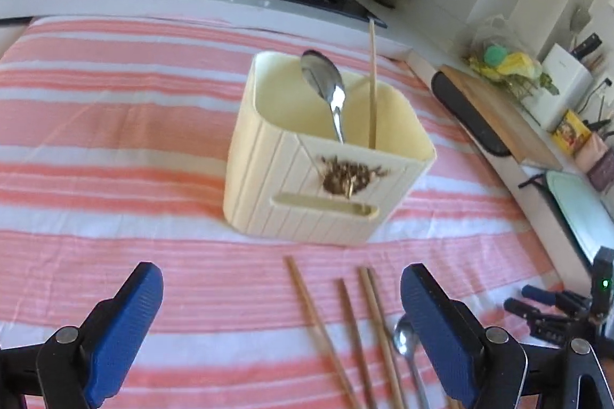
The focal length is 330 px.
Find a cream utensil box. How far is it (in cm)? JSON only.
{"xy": [287, 157], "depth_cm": 23.2}
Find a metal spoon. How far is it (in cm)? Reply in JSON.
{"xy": [319, 71], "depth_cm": 30.9}
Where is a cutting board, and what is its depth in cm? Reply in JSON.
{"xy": [520, 138], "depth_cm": 52.4}
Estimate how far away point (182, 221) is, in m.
0.286
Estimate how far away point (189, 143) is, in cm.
35.3
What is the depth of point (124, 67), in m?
0.420
